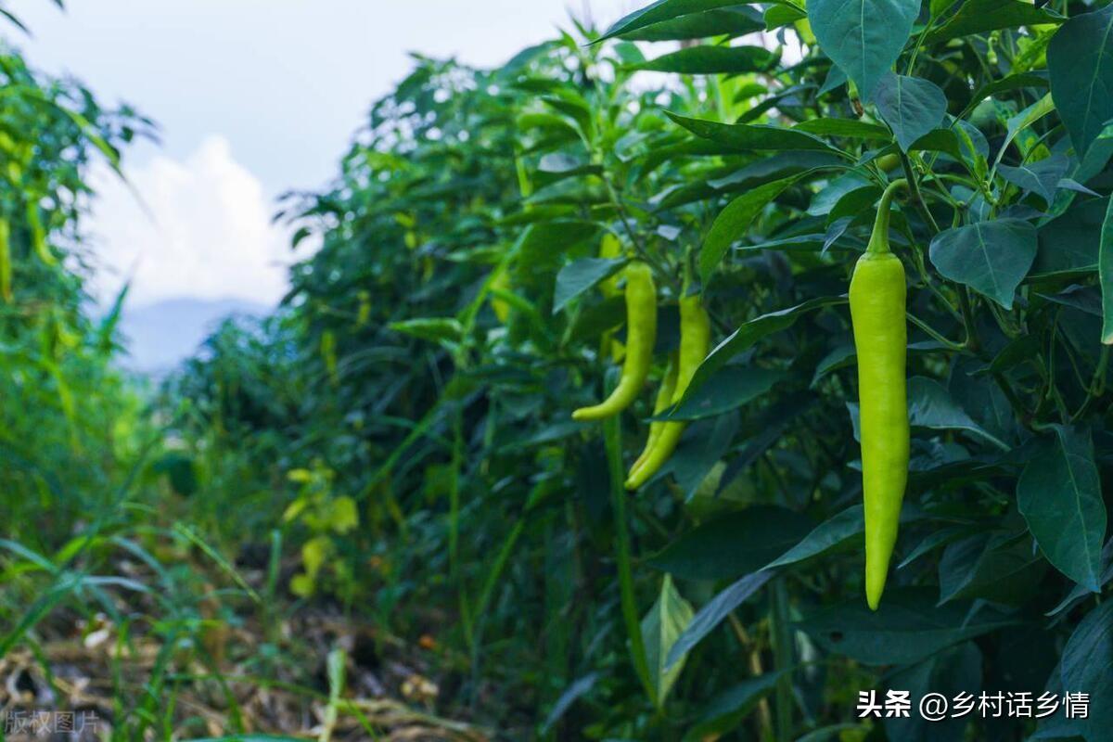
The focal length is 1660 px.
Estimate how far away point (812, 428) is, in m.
0.928
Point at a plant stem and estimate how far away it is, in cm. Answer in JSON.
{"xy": [623, 552], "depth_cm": 95.0}
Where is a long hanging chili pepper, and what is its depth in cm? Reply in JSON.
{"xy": [880, 390], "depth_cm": 61.4}
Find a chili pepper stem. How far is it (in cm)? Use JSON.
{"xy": [884, 219], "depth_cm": 61.8}
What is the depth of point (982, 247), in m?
0.630
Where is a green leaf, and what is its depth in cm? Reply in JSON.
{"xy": [898, 628], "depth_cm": 79.8}
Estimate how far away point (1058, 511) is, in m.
0.645
